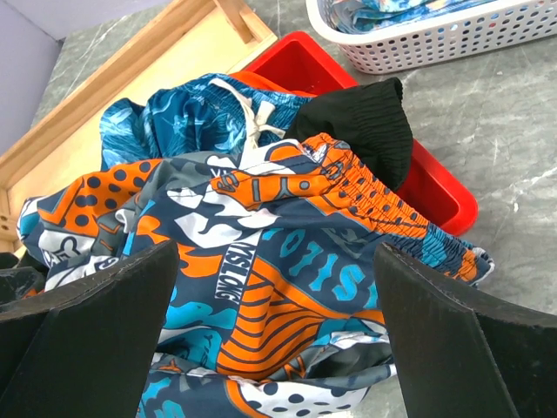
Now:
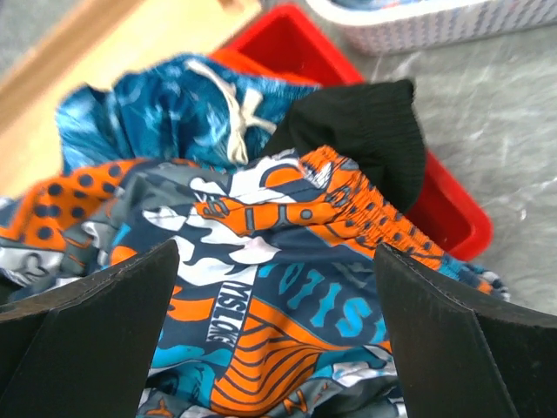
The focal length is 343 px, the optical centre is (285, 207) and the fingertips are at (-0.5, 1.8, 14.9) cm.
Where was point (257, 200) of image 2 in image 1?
[262, 171]
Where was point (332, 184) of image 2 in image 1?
[326, 159]
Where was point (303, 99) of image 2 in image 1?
[307, 104]
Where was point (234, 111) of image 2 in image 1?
[250, 119]
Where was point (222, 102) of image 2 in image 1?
[239, 111]
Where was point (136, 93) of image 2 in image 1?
[166, 104]
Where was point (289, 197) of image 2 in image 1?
[289, 169]
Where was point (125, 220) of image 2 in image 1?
[151, 198]
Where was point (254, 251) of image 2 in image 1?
[259, 217]
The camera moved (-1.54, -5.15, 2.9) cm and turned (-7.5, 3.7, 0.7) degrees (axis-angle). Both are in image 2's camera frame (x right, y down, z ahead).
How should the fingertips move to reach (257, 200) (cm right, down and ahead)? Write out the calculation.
Same point in image 1: (262, 171)
Lens distortion: small
Corrected for the turn = (262, 171) rotated by (7.5, -3.7, -0.7) degrees = (238, 125)
Disparity in y = 125 - 200 = -75 px
Pixels from centre = 125 - 207 = -82 px
Depth = (focal length * move down - pixels from centre * move ahead) / disparity = (343 * (-5.15) - (-82) * 2.9) / (-75) = (-1766.45 - (-237.8)) / (-75) = -1528.65 / (-75) = 20.4 cm
Right of the camera = (x - centre x) * depth / focal length = (257 - 285) * 20.4 / 343 = -1.7 cm
Down from the camera = (y - centre y) * depth / focal length = (200 - 207) * 20.4 / 343 = -0.4 cm
Offset = (right, down, depth) - fingertips = (-1.7, -0.4, 20.4) - (-0.5, 1.8, 14.9) = (-1.2, -2.2, 5.5) cm
Between the fingers? no
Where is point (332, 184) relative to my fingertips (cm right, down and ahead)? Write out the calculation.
Same point in image 1: (326, 159)
Lens distortion: small
Corrected for the turn = (326, 159) rotated by (7.5, -3.7, -0.7) degrees = (304, 112)
Disparity in y = 112 - 184 = -72 px
Pixels from centre = 112 - 207 = -95 px
Depth = (focal length * move down - pixels from centre * move ahead) / disparity = (343 * (-5.15) - (-95) * 2.9) / (-72) = (-1766.45 - (-275.5)) / (-72) = -1490.95 / (-72) = 20.7 cm
Right of the camera = (x - centre x) * depth / focal length = (332 - 285) * 20.7 / 343 = 2.8 cm
Down from the camera = (y - centre y) * depth / focal length = (184 - 207) * 20.7 / 343 = -1.4 cm
Offset = (right, down, depth) - fingertips = (2.8, -1.4, 20.7) - (-0.5, 1.8, 14.9) = (3.3, -3.2, 5.8) cm
Between the fingers? no
